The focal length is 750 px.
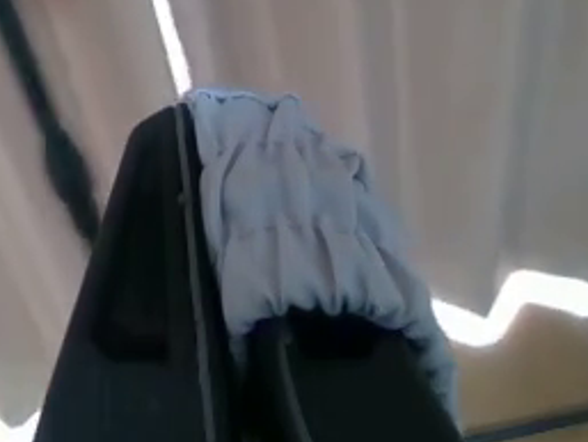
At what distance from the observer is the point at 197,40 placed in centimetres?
70.6

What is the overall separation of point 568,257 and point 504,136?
0.957 ft

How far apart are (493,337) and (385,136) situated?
1.662ft

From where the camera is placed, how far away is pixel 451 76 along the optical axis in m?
0.828

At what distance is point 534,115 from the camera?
0.907 metres

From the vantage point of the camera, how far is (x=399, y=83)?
0.815m

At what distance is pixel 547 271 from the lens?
1.151 meters

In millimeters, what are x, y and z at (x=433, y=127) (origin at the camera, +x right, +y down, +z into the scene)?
(153, -108, 879)

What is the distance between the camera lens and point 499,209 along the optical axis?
3.361ft

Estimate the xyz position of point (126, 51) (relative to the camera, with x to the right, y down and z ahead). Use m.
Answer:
(-0.162, -0.165, 0.698)

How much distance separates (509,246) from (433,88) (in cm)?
33.8

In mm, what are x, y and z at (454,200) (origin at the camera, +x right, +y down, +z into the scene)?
(195, -29, 991)

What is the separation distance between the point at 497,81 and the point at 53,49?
0.478m

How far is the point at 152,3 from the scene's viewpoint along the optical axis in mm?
665

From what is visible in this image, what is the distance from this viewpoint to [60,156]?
50.0 cm

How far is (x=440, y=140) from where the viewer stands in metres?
0.902
